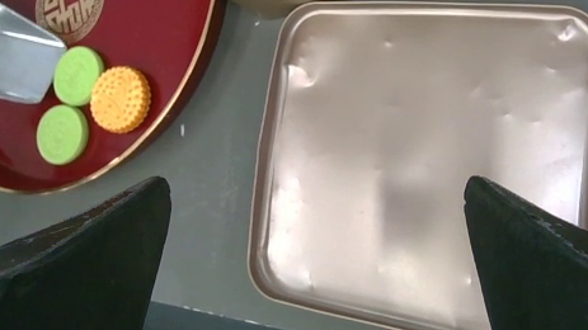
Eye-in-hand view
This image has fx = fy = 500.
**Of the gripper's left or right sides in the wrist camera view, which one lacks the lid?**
left

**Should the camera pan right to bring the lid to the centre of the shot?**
yes

